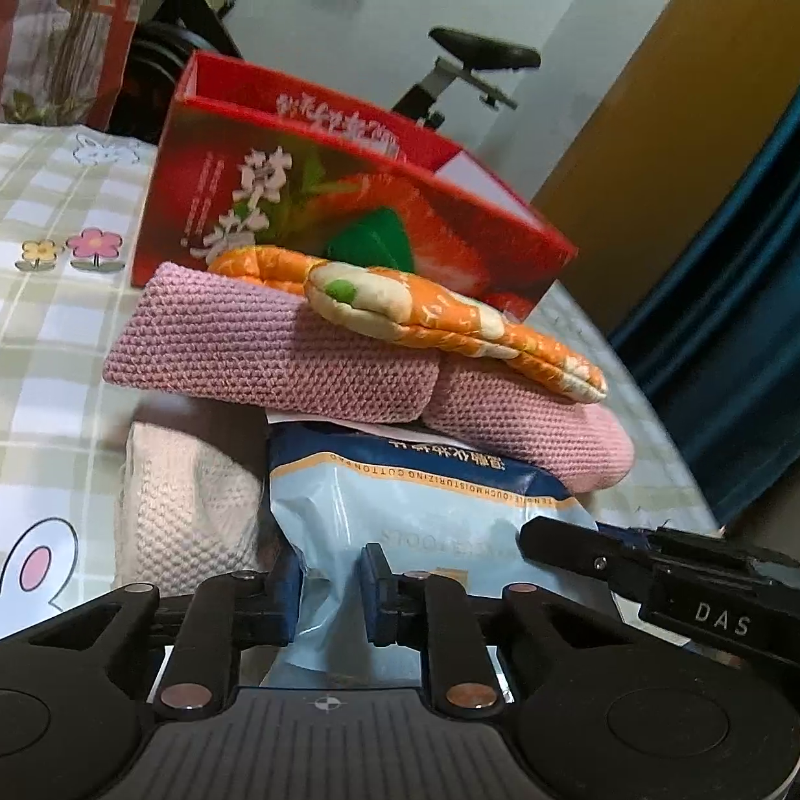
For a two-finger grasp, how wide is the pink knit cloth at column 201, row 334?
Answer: Approx. 4.5cm.
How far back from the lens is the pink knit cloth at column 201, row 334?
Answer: Approx. 17.2cm.
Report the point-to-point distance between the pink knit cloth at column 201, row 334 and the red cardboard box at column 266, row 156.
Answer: Approx. 13.3cm.
